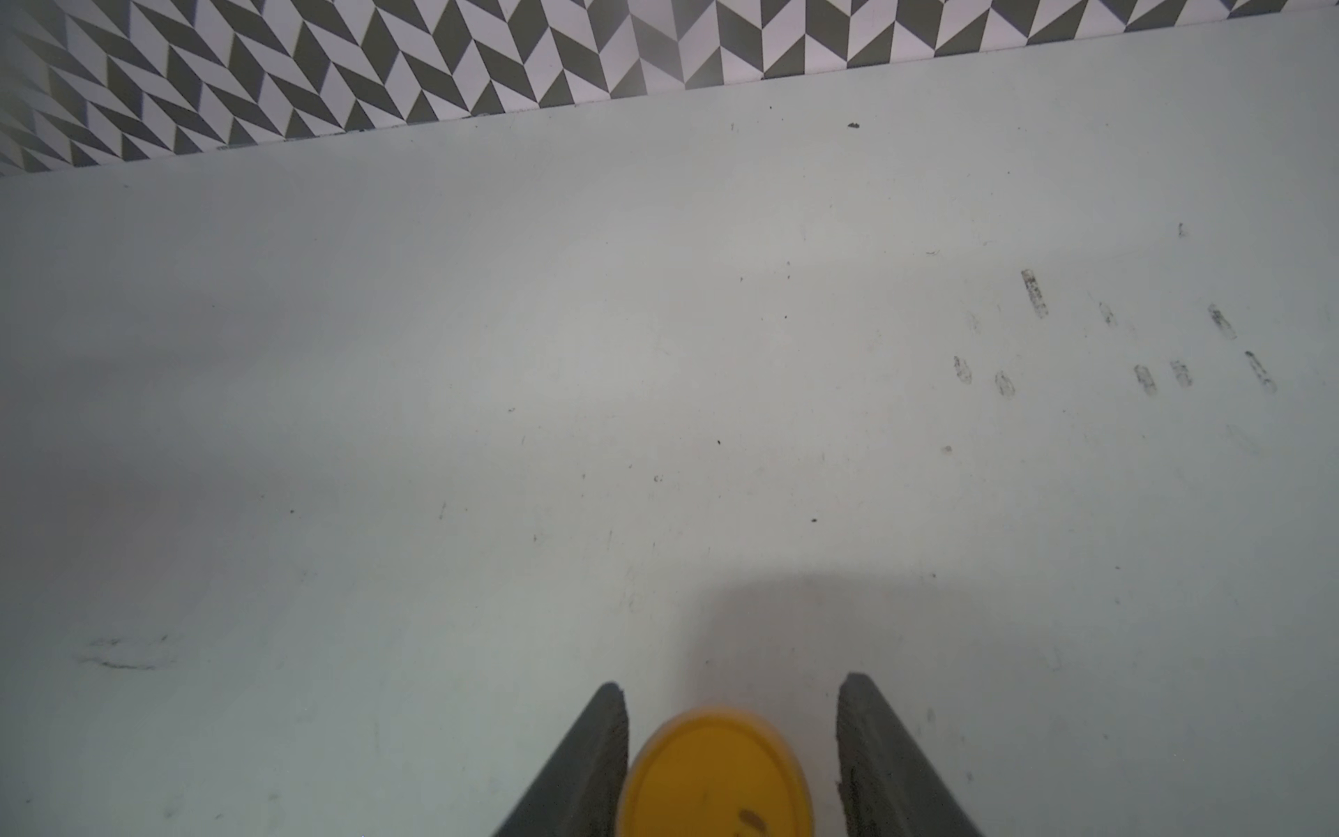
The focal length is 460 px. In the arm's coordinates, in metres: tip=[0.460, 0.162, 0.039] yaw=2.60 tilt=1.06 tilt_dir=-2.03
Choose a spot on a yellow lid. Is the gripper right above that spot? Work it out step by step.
Yellow lid: at (715, 776)
Spot straight below the gripper: (728, 707)
Error right in the image: about -0.002 m
Error up in the image: about -0.010 m
Image right, in the arm's axes = (cos(yaw), sin(yaw)) = (cos(2.60), sin(2.60)) = (-0.857, 0.516)
Image up, in the arm's axes = (-sin(yaw), cos(yaw)) = (-0.516, -0.857)
Move = error right * image right + error up * image up = -0.002 * (-0.857, 0.516) + (-0.010) * (-0.516, -0.857) = (0.007, 0.008) m
Goal = tip + move = (0.460, 0.162) + (0.007, 0.008) = (0.467, 0.170) m
Length of the move = sqrt(0.007^2 + 0.008^2) = 0.011 m
Lined up (within 0.02 m)? 0.011 < 0.02, so yes
